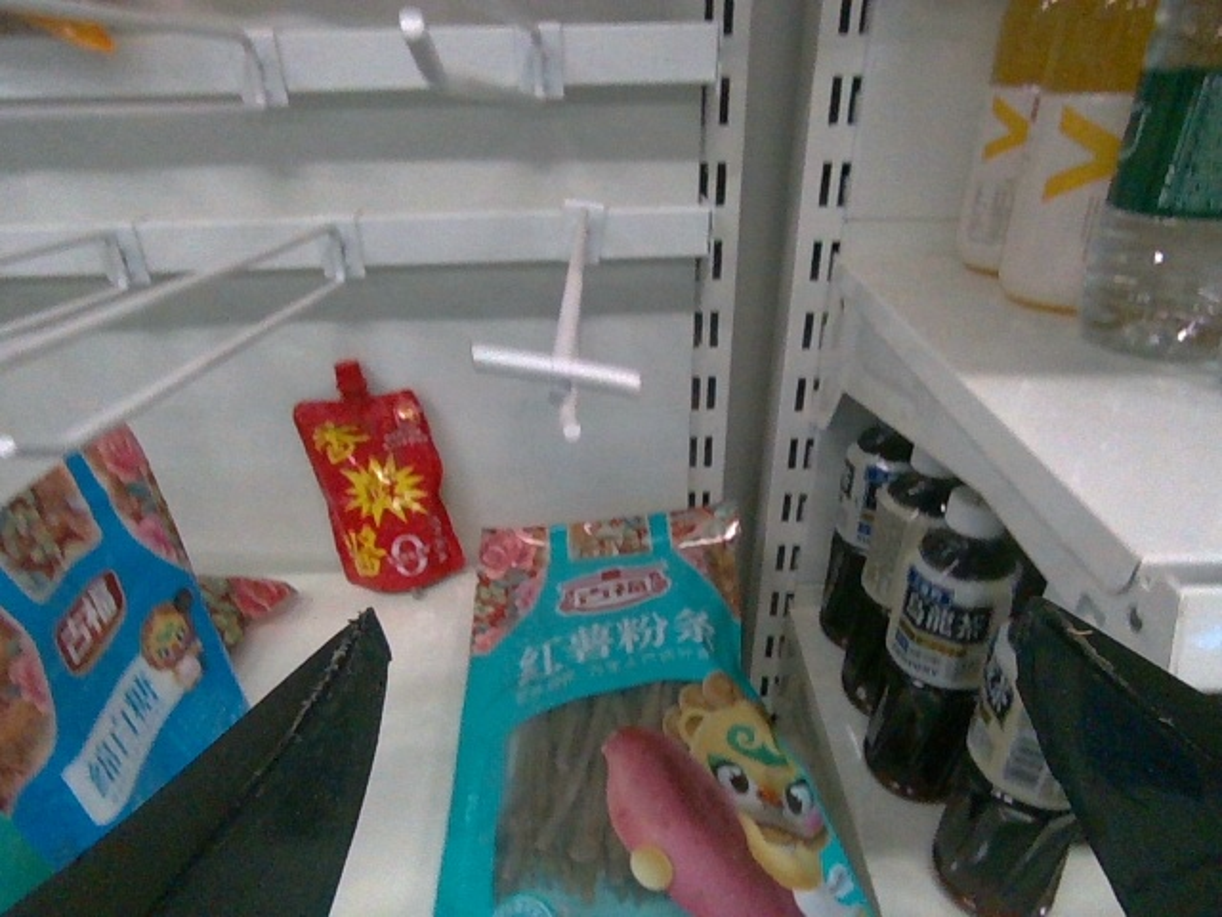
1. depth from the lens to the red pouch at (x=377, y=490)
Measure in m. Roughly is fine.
0.56 metres.
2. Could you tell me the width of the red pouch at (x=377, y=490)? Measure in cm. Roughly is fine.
9 centimetres.
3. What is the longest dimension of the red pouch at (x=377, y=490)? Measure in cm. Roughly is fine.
17 centimetres.
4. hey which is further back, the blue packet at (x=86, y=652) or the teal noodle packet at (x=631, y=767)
The teal noodle packet.
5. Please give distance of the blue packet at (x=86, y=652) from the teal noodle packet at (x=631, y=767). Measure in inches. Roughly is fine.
10 inches.
